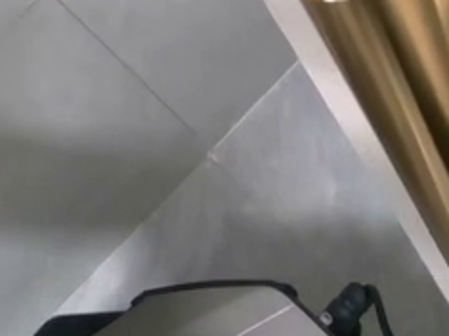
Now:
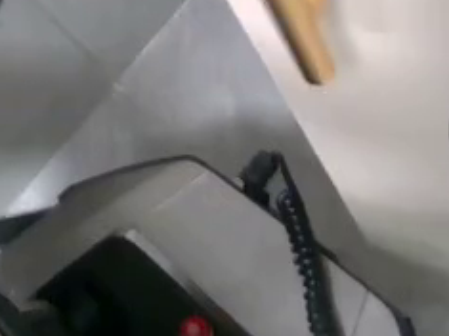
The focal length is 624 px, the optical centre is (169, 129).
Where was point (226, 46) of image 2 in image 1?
[328, 130]
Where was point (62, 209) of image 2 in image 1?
[135, 316]
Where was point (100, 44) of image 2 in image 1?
[194, 116]
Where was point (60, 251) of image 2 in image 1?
out of view
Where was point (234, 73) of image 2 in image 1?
[334, 160]
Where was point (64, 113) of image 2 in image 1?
[150, 182]
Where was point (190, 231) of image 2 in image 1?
out of view
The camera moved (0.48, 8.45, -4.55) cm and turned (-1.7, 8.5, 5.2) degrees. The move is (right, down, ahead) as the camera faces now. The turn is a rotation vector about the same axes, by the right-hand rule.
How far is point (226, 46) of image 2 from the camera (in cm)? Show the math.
Same point in image 1: (328, 130)
Lens distortion: small
Without the rotation = (328, 130) rotated by (1.7, -8.5, -5.2) degrees = (231, 102)
Disparity in y = 102 - 46 = 56 px
Pixels from centre = 102 - 129 = -27 px
Depth = (focal length * move down - pixels from centre * move ahead) / disparity = (624 * 8.45 - (-27) * (-4.55)) / 56 = (5272.8 - 122.85) / 56 = 5149.95 / 56 = 92.0 cm
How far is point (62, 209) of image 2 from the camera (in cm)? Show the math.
Same point in image 1: (135, 316)
Lens distortion: small
Without the rotation = (135, 316) rotated by (1.7, -8.5, -5.2) degrees = (58, 306)
Disparity in y = 306 - 209 = 97 px
Pixels from centre = 306 - 129 = 177 px
Depth = (focal length * move down - pixels from centre * move ahead) / disparity = (624 * 8.45 - 177 * (-4.55)) / 97 = (5272.8 - (-805.35)) / 97 = 6078.15 / 97 = 62.7 cm
